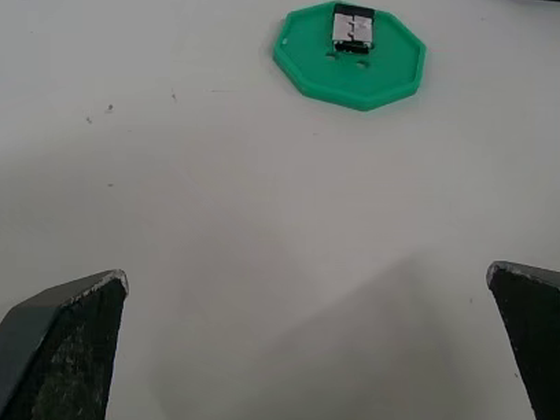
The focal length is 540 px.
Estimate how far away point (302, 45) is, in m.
0.181
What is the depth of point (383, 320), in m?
0.131
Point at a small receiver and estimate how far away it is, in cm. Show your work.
Location: (352, 32)
Endpoints: (334, 28), (372, 30)
Size in pixels = sqrt((372 - 334)^2 + (30 - 28)^2) = 38 px
Actual size ≈ 1.3 cm
Distance = focal length * actual size / size in pixels = 540 * 1.3 / 38 = 18.5 cm
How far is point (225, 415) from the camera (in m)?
0.116
